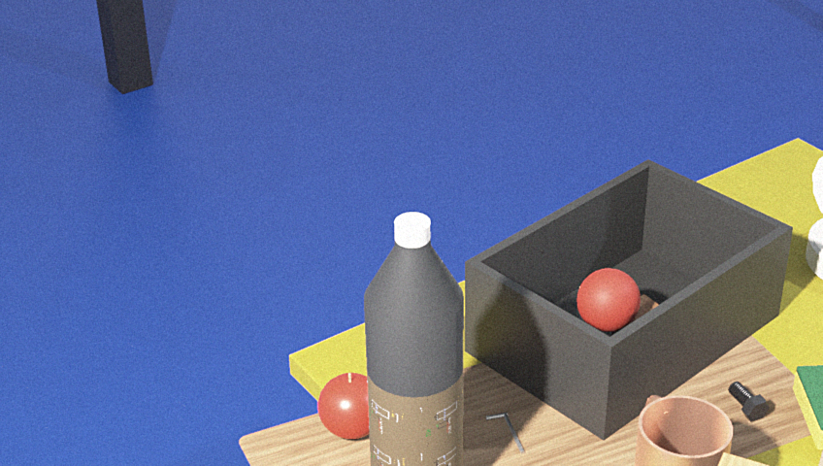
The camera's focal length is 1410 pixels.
distance camera the bottle at pixel (414, 353)
about 1.2 m
Which one is more in the foreground, pixel (70, 312) or the mug at pixel (681, 432)?
the mug at pixel (681, 432)
Order the hex key at pixel (510, 426) and pixel (378, 300) by distance to the camera: which is closest?
pixel (378, 300)
How far do you reckon pixel (378, 300) is from pixel (70, 312)?
about 1.7 m
Give an estimate of the distance between the mug at pixel (681, 432) and the bottle at pixel (414, 353).
about 0.3 m
What is the distance between the camera and the bolt at pixel (749, 402)?
about 1.4 m
